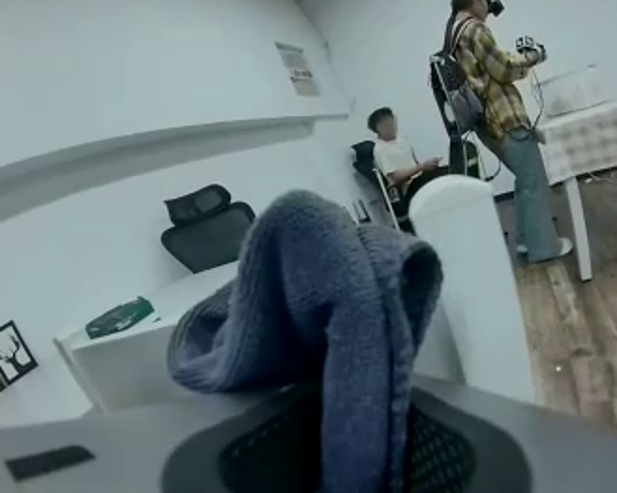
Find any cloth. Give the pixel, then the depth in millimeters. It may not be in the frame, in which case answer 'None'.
(x=316, y=300), 69 millimeters
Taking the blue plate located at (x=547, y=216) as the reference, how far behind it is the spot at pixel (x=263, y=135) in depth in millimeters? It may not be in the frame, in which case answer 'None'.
None
